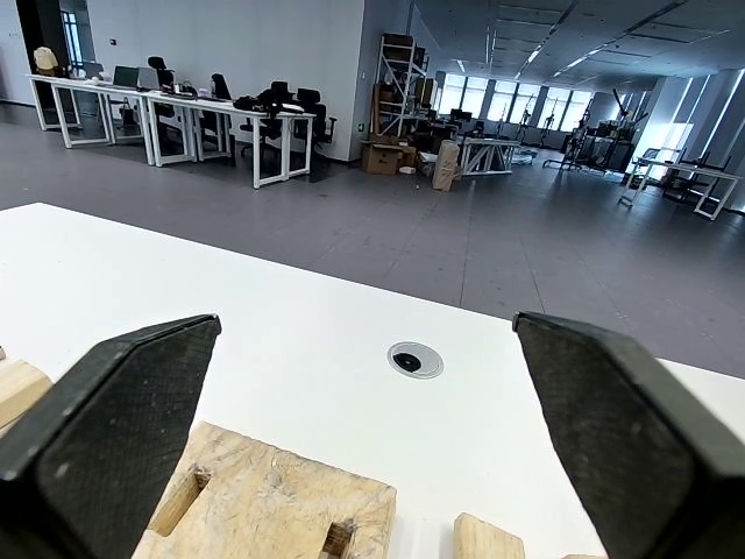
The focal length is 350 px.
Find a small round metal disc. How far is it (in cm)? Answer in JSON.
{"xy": [414, 360], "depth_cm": 36.1}
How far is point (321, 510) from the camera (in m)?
0.195
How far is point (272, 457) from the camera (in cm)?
22.0
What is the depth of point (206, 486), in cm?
20.0
